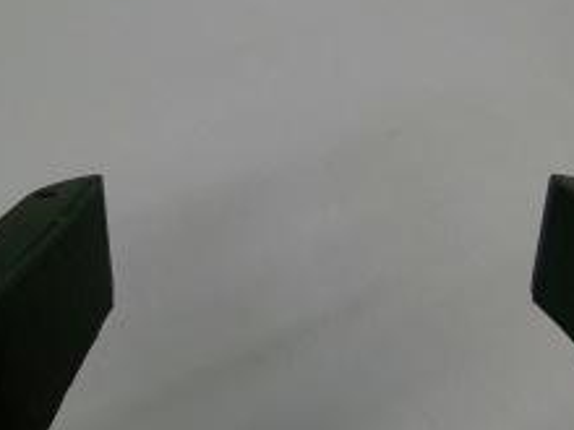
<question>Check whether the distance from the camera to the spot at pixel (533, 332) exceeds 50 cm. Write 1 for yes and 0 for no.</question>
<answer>0</answer>
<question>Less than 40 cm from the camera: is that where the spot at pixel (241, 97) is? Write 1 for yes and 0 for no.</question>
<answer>1</answer>
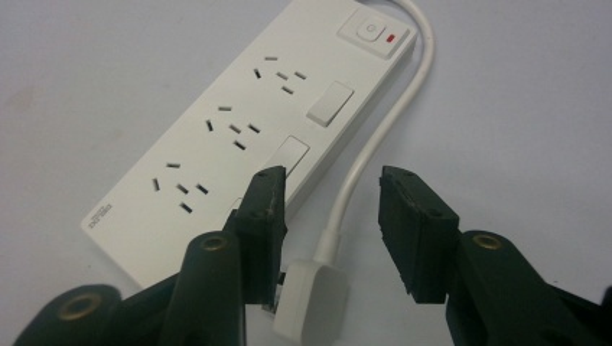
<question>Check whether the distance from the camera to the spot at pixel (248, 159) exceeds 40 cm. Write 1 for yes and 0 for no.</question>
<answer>0</answer>
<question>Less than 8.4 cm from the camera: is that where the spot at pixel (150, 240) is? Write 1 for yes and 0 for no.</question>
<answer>0</answer>
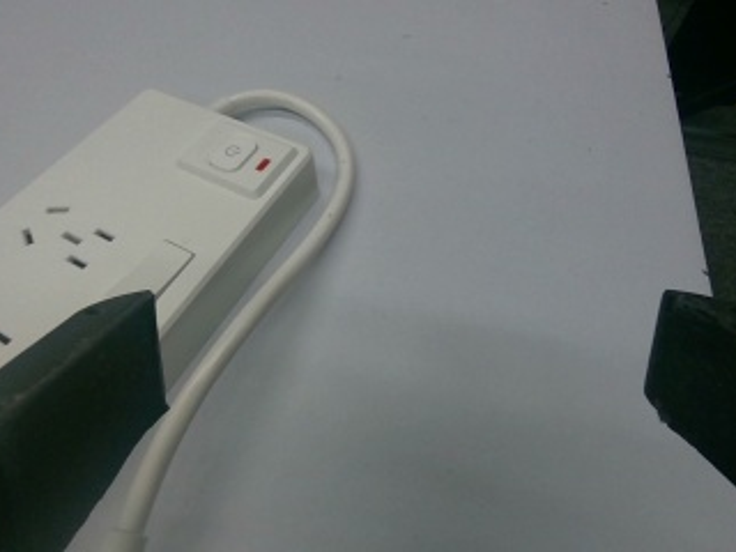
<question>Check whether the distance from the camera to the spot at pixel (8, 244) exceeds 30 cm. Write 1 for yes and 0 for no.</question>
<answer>0</answer>
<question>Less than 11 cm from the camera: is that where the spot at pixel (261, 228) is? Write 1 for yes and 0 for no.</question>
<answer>0</answer>
